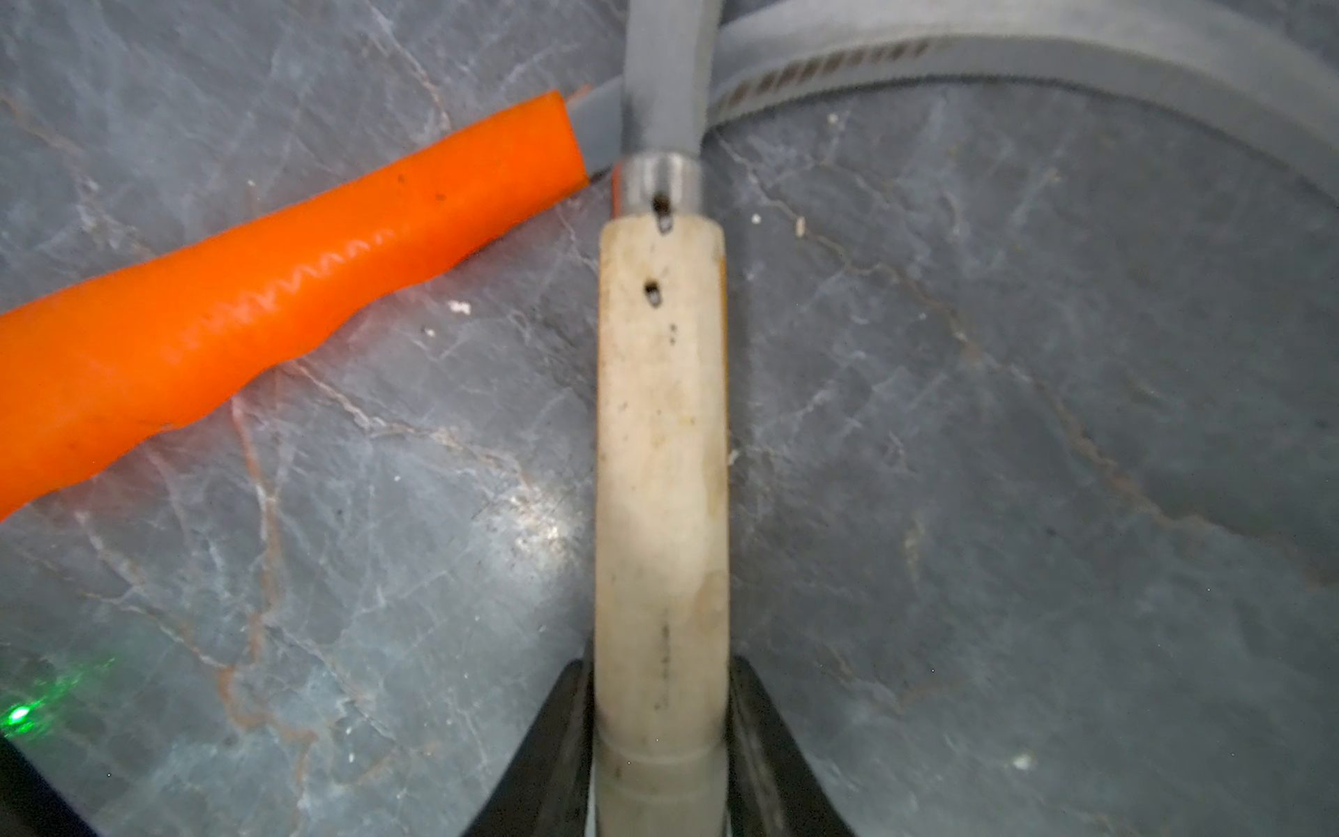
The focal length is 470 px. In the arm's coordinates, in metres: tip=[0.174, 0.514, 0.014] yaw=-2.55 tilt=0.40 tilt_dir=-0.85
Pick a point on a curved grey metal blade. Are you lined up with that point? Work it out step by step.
Curved grey metal blade: at (1183, 56)
Spot straight below the gripper: (660, 685)
Gap right in the picture ≈ 0.087 m
Gap up in the picture ≈ 0.109 m
Picture right, in the arm's axes = (cos(yaw), sin(yaw)) = (cos(-2.55), sin(-2.55)) = (-0.830, -0.558)
Picture up, in the arm's axes = (-sin(yaw), cos(yaw)) = (0.558, -0.830)
Move = gap right · picture right + gap up · picture up = 0.087 · (-0.830, -0.558) + 0.109 · (0.558, -0.830) = (-0.011, -0.139) m
Target = tip + move = (0.174, 0.514) + (-0.011, -0.139) = (0.163, 0.375) m
Length of the move = √((-0.011)² + (-0.139)²) = 0.139 m
Lined up (within 0.02 m)? 0.139 ≥ 0.02, so no
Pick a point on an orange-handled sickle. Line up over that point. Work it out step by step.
Orange-handled sickle: at (127, 353)
Spot straight below the gripper: (660, 685)
Gap right in the picture ≈ -0.091 m
Gap up in the picture ≈ 0.061 m
Picture right, in the arm's axes = (cos(yaw), sin(yaw)) = (cos(-2.55), sin(-2.55)) = (-0.830, -0.558)
Picture up, in the arm's axes = (-sin(yaw), cos(yaw)) = (0.558, -0.830)
Move = gap right · picture right + gap up · picture up = -0.091 · (-0.830, -0.558) + 0.061 · (0.558, -0.830) = (0.110, 0.000) m
Target = tip + move = (0.174, 0.514) + (0.110, 0.000) = (0.284, 0.514) m
Length of the move = √(0.110² + 0.000²) = 0.110 m
Lined up to begin with (within 0.02 m)? 0.110 ≥ 0.02, so no
